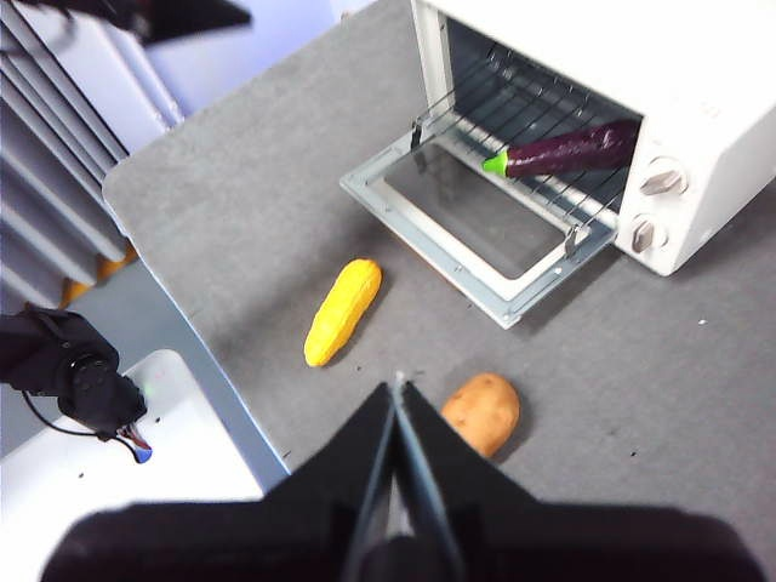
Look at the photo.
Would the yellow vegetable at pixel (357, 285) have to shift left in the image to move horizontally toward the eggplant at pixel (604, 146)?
No.
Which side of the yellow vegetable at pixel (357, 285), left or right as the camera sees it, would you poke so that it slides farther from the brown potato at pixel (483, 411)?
Right.
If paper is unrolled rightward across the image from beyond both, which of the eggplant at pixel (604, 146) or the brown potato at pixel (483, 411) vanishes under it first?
The brown potato.
